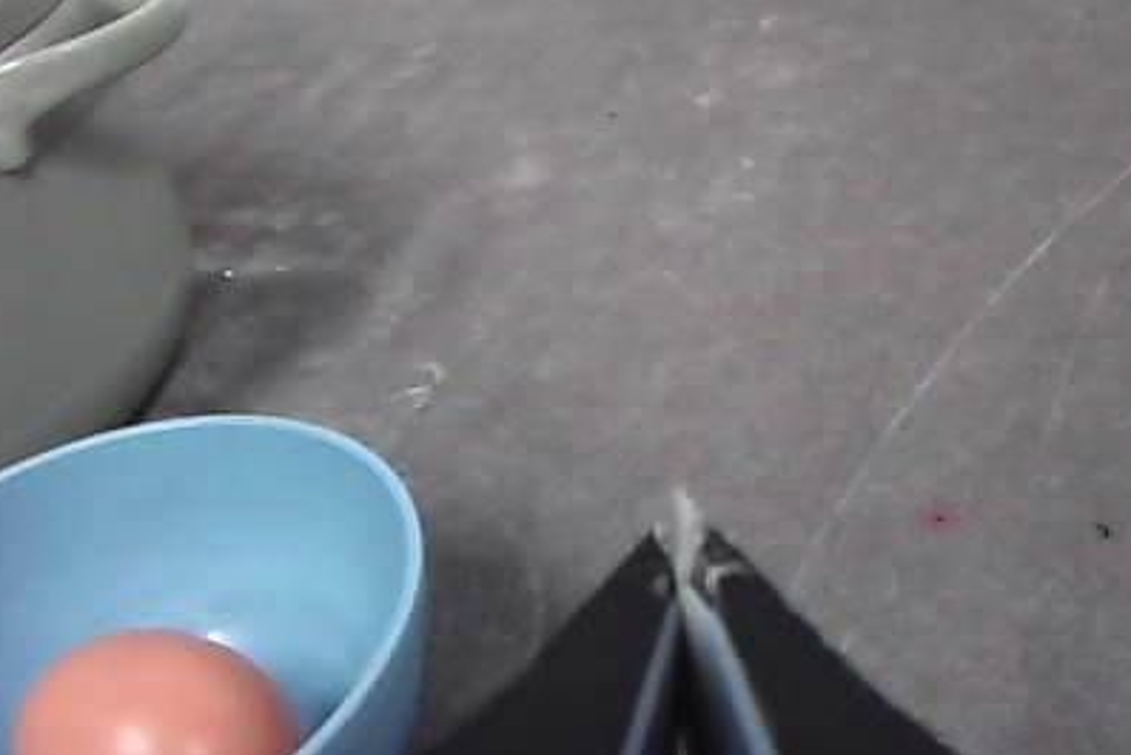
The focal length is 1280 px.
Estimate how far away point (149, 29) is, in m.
0.31
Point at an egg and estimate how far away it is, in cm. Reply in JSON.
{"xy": [141, 716], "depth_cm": 23.9}
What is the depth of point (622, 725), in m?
0.09
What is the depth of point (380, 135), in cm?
53.6
